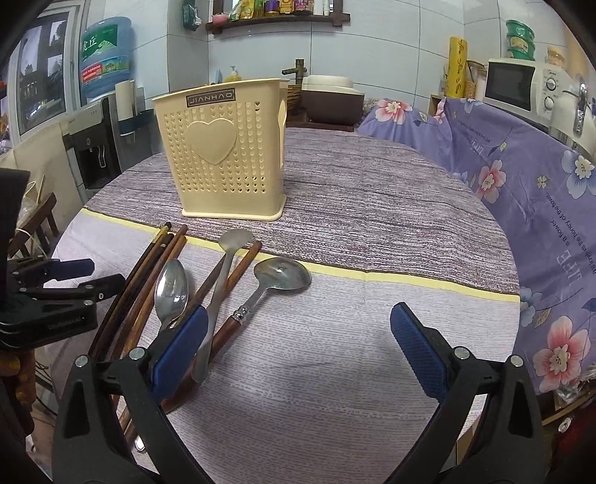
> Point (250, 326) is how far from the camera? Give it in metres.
It's 0.157 metres away.
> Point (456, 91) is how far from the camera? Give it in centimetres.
About 72.9 centimetres from the camera.
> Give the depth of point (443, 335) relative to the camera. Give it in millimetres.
Roughly 141 millimetres from the viewpoint.
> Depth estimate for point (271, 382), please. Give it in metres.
Close to 0.123 metres.
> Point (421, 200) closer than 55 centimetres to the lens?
Yes
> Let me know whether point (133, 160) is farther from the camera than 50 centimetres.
Yes
